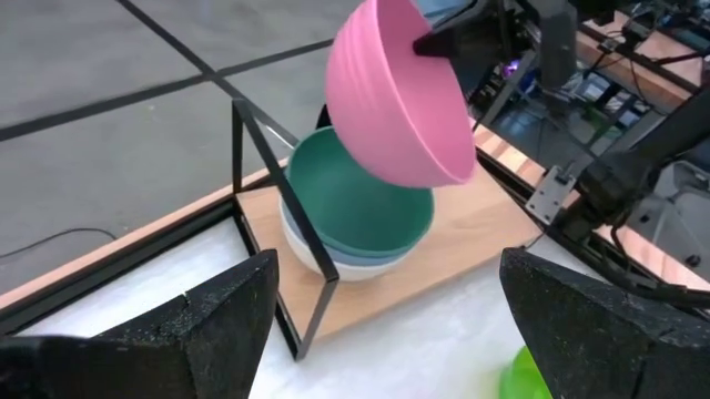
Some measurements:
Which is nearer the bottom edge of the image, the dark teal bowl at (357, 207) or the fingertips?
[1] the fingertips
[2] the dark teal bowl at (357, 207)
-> [1]
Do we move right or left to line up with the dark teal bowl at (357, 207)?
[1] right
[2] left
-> [2]
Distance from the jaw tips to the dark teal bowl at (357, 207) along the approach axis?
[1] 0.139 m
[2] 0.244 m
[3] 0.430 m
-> [2]
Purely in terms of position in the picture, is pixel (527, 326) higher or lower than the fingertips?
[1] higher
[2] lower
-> [2]
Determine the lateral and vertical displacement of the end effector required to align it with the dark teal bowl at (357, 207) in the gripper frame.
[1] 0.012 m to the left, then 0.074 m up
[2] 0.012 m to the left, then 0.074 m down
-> [2]
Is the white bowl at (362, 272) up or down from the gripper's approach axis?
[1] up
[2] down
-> [2]
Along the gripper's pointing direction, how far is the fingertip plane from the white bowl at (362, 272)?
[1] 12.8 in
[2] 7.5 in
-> [2]
